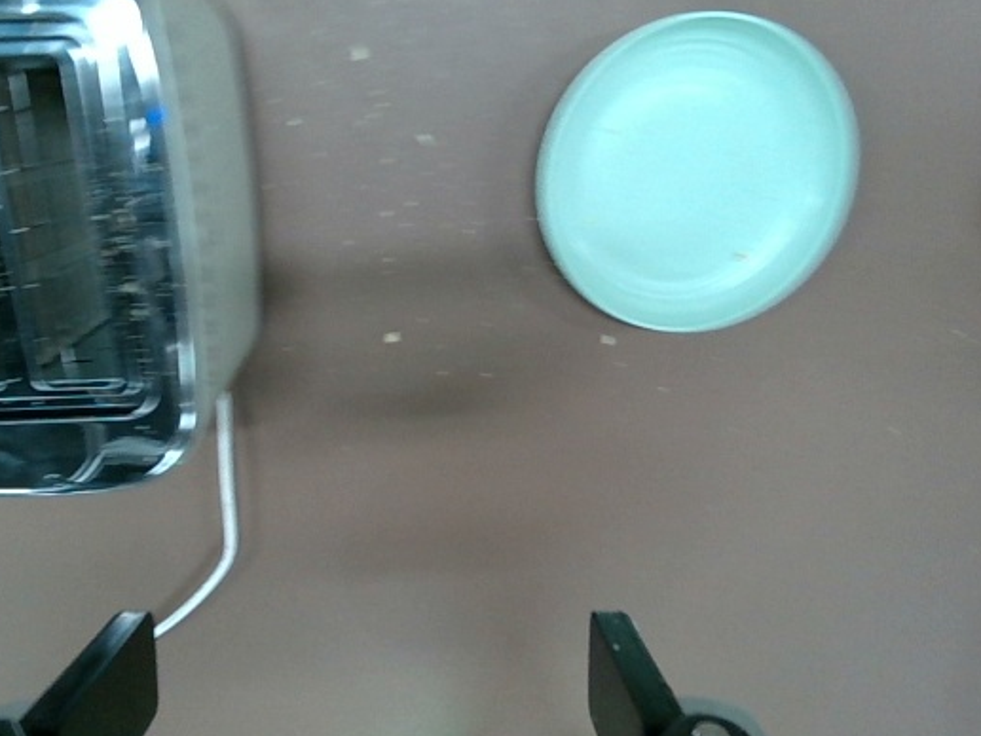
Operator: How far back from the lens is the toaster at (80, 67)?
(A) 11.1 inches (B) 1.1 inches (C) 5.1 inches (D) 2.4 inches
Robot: A
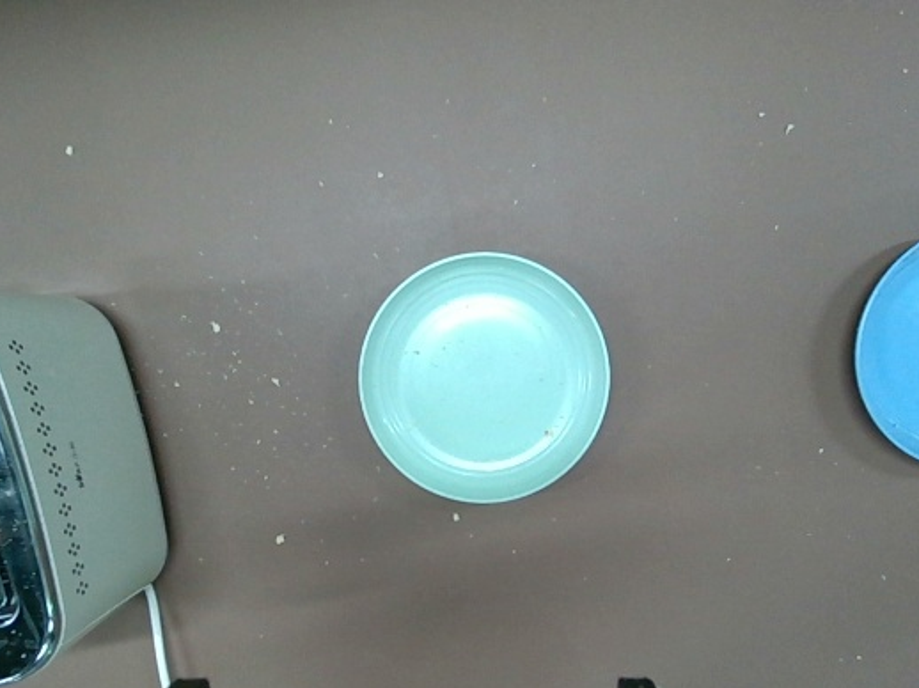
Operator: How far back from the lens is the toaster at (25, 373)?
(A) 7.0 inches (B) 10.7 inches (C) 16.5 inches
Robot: C
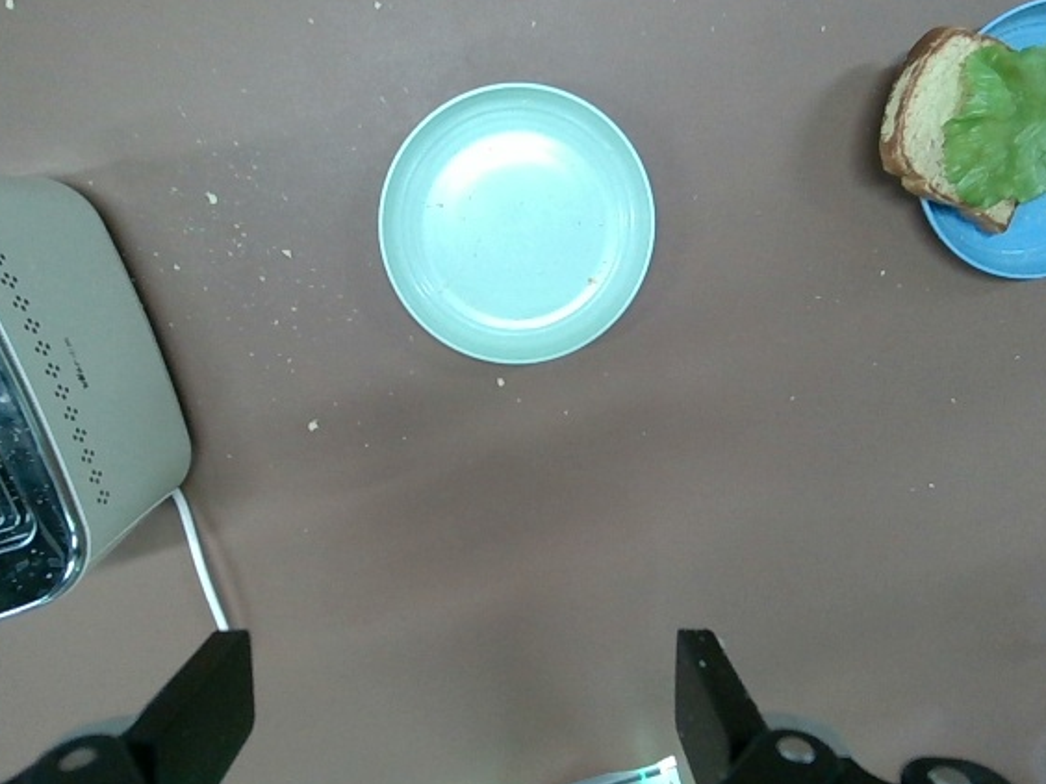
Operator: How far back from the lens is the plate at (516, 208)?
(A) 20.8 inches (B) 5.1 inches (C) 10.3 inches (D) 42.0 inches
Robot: A
